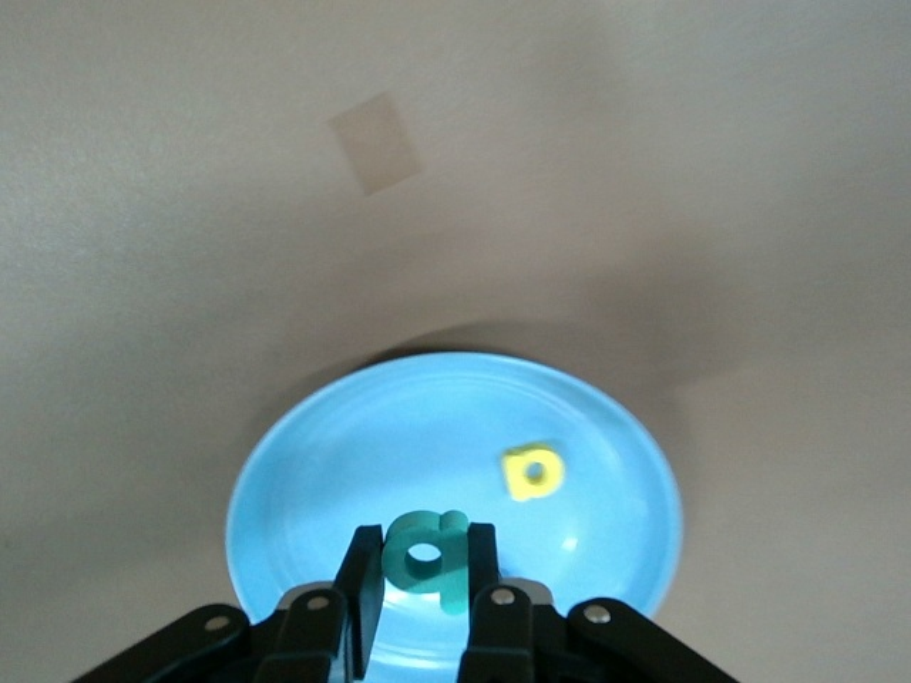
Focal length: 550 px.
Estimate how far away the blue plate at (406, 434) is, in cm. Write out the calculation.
True size ≈ 18.1 cm
Edges: (235, 489), (674, 481)
Size in pixels = √((674 − 235)² + (489 − 481)²) = 439 px
Distance = focal length × true size / size in pixels = 550 × 18.1 / 439 = 22.7 cm
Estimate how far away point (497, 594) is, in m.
0.118
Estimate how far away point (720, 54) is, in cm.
19.5
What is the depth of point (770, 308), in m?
0.231
